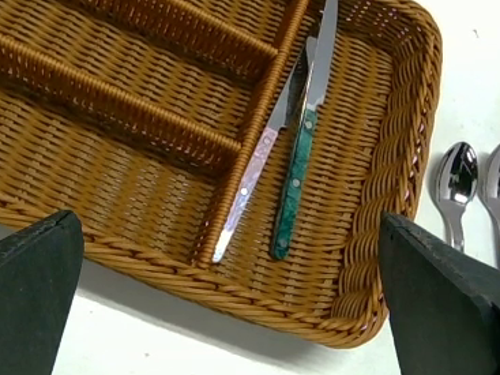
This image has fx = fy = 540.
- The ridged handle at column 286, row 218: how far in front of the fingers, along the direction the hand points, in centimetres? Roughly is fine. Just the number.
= 14
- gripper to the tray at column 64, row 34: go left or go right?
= left
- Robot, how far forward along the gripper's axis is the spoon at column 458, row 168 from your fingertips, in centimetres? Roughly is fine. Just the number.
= 20
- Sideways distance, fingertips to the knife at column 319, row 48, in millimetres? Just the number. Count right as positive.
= 60
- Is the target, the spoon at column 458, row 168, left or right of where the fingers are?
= right
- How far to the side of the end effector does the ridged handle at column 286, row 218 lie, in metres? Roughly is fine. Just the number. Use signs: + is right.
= 0.03
